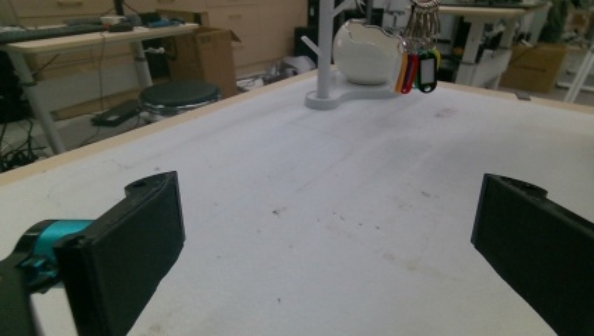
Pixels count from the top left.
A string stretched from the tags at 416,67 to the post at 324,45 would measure 16.4 centimetres.
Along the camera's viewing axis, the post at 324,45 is 46.3 centimetres out.
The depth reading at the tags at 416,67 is 35.1 centimetres.
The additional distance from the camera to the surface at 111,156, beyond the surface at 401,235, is 11.7 centimetres.
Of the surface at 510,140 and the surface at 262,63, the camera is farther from the surface at 262,63.
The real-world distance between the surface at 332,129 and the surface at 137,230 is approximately 38.0 centimetres.
